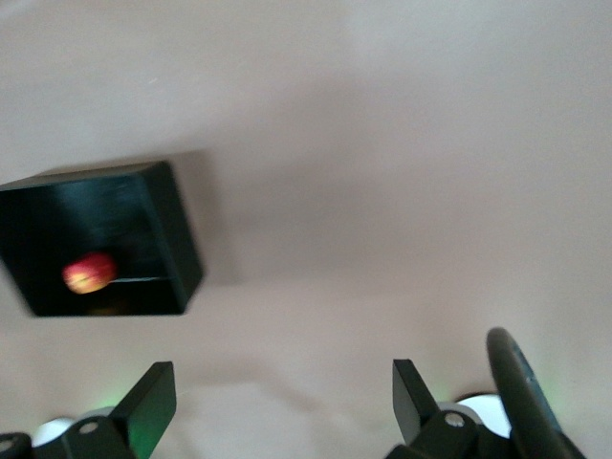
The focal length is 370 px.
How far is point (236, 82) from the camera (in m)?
0.527
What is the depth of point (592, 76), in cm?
44.7
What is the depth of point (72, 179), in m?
0.567
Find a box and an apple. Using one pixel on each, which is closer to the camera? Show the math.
Box: at (177, 240), depth ≈ 58.1 cm
Apple: at (89, 273), depth ≈ 64.6 cm
Compare the depths: 58.1 < 64.6
Answer: box
